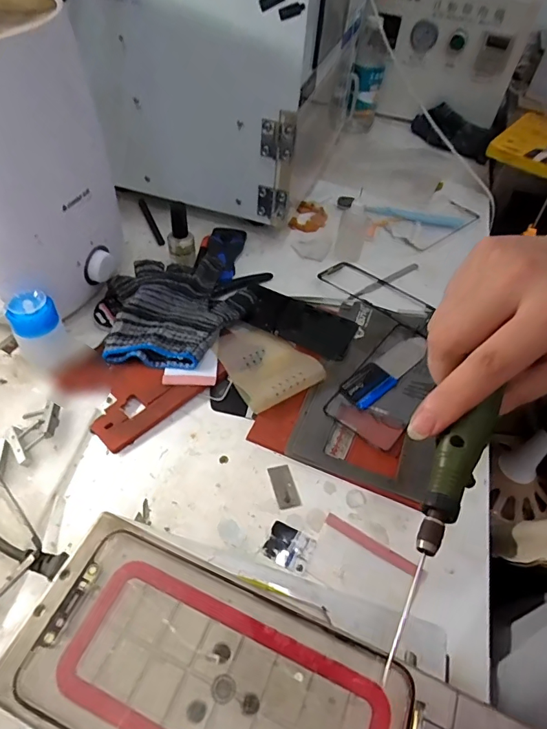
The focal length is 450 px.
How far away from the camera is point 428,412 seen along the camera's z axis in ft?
0.702

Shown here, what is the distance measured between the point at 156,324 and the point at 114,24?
1.055ft

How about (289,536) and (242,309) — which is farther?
(242,309)

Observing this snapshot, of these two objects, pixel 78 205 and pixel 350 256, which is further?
pixel 350 256

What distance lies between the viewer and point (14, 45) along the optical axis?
321mm

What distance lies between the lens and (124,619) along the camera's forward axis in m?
0.183

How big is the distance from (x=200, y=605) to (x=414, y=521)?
0.233 meters

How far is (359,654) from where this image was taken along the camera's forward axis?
0.182 meters

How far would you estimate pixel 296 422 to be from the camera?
0.420m

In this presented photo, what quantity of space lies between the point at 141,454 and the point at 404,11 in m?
0.849

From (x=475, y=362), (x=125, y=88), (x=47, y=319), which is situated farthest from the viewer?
(x=125, y=88)

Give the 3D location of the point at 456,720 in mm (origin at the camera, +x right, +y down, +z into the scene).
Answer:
(69, 135, 171)

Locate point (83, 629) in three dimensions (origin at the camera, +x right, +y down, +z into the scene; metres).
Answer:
(-0.075, 0.105, 0.179)

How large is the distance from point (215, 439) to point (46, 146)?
0.286 metres

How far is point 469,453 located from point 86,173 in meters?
0.409

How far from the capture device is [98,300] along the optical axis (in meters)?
0.511

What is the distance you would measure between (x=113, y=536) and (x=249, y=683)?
82 mm

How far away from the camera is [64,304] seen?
0.456 meters

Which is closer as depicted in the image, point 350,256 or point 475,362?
point 475,362

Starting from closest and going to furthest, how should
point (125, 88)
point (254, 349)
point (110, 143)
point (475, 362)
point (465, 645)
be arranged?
point (475, 362)
point (465, 645)
point (254, 349)
point (125, 88)
point (110, 143)

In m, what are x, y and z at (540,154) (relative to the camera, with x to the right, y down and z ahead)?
(0.389, -0.306, 0.659)

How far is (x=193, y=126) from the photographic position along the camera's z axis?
534mm

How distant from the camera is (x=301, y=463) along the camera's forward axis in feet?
1.308
